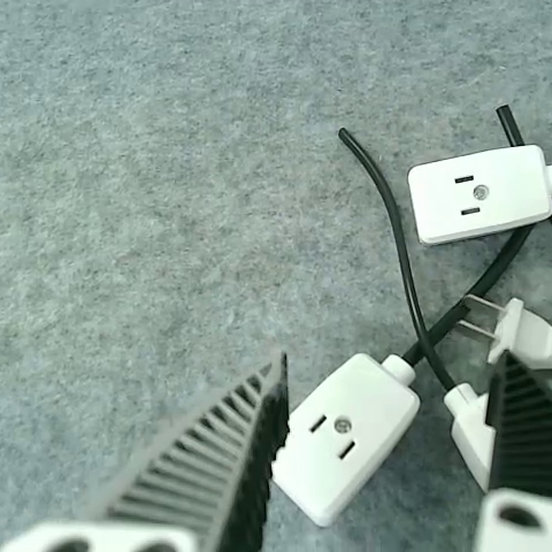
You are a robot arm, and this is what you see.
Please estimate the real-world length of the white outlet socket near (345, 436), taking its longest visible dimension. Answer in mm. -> 57mm
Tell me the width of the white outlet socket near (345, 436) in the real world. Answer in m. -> 0.031m
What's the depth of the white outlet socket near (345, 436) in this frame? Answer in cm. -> 16.1cm
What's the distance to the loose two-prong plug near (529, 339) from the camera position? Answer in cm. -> 17.8cm
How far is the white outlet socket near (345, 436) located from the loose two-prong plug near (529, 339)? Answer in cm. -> 7.1cm
